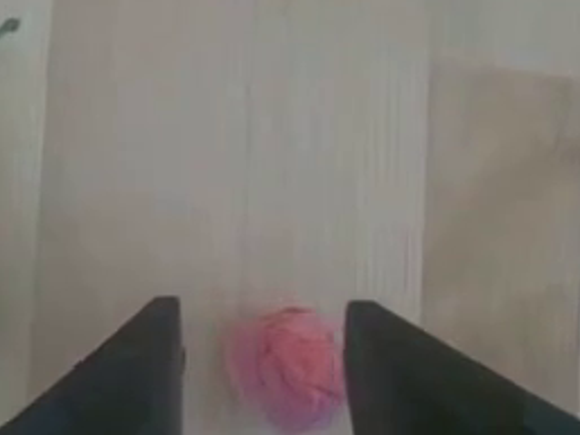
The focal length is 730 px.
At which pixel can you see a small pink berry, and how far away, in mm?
[285,370], 157 mm

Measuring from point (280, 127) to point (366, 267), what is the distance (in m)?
0.040

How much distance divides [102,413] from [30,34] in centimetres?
11.5

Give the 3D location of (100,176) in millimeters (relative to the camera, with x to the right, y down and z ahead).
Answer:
(-42, -9, 160)

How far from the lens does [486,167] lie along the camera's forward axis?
19.9cm

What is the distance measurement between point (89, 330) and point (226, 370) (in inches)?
1.28

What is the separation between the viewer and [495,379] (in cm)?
8.4

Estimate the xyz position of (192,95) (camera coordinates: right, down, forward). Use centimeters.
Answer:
(-2.3, -2.8, 17.1)

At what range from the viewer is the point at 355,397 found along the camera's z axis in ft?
0.334

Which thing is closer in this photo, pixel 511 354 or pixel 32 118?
pixel 32 118

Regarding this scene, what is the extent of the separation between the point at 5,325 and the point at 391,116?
0.106 m

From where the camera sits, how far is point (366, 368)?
0.319 ft

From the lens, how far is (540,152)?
0.679 ft

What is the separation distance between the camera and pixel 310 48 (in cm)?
18.5

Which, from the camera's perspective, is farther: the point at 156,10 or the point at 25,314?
the point at 156,10

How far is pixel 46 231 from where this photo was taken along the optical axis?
154 mm

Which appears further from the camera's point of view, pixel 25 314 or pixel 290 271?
pixel 290 271

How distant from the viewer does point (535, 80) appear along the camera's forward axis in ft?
0.688
